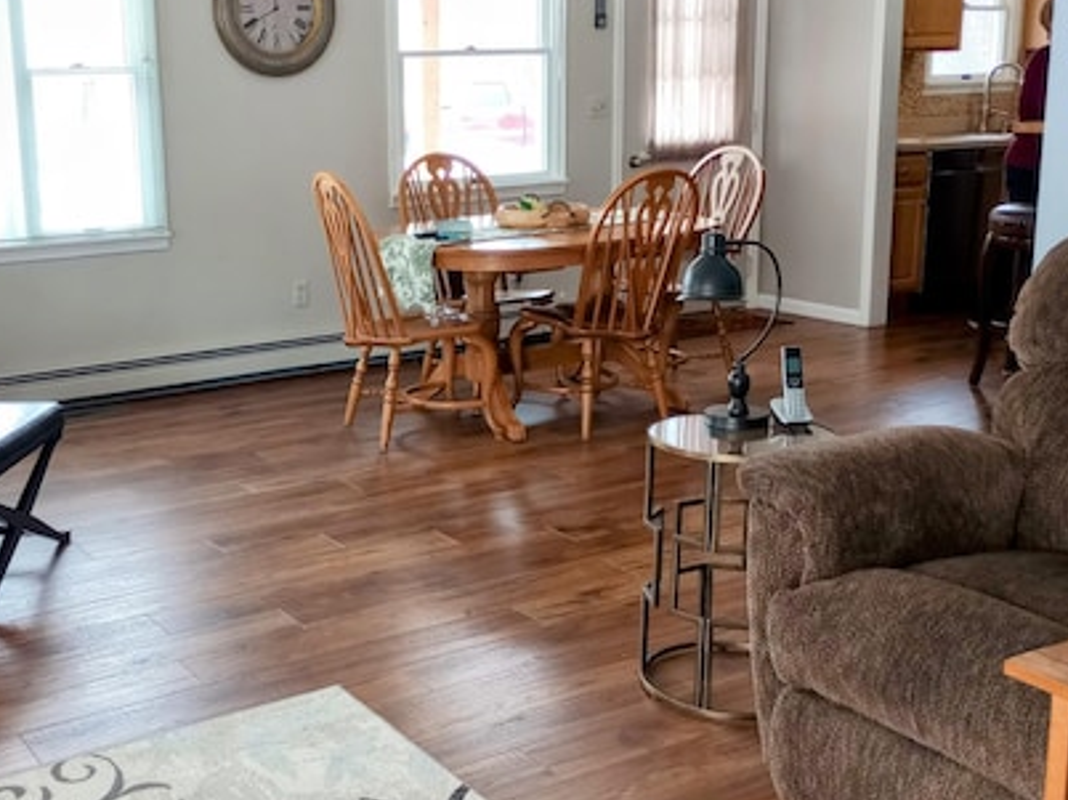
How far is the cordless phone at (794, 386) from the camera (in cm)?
278.9
